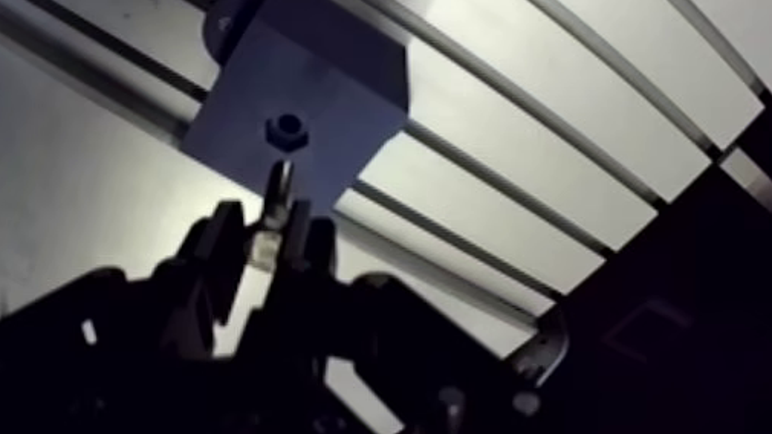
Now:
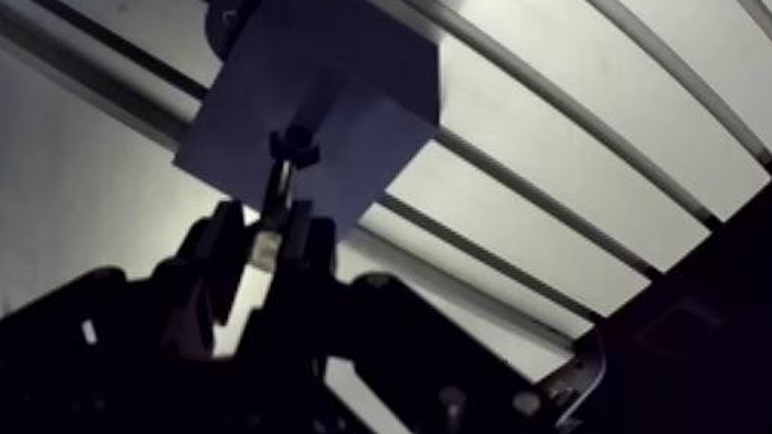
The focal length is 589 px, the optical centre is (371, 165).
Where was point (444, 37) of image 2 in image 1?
[411, 39]
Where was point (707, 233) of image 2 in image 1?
[654, 213]
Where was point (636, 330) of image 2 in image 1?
[603, 331]
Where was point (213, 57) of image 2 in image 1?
[210, 61]
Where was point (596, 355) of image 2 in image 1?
[559, 331]
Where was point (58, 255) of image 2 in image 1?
[56, 248]
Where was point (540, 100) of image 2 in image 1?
[496, 94]
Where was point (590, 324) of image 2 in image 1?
[552, 302]
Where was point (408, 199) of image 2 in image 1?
[379, 184]
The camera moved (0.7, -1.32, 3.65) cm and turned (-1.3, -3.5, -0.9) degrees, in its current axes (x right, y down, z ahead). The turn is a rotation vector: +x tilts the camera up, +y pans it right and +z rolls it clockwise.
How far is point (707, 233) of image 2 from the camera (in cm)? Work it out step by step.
In image 1: (654, 213)
Lens distortion: too large to triangulate
Estimated depth: about 30.3 cm
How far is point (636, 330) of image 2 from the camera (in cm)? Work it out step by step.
In image 1: (603, 331)
Lens distortion: too large to triangulate
Estimated depth: about 174.0 cm
